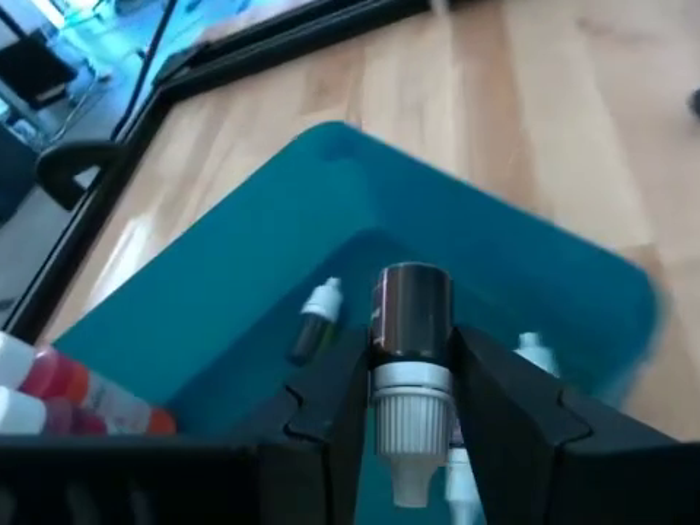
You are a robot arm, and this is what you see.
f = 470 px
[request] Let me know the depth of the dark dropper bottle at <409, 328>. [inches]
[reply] I'd estimate 3.8 in.
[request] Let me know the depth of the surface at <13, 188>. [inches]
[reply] I'd estimate 113.9 in.
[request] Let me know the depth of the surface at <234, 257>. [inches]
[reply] I'd estimate 9.8 in.
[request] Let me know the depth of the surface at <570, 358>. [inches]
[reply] I'd estimate 7.0 in.
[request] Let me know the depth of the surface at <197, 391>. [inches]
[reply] I'd estimate 10.1 in.
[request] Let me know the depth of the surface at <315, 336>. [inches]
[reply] I'd estimate 8.8 in.
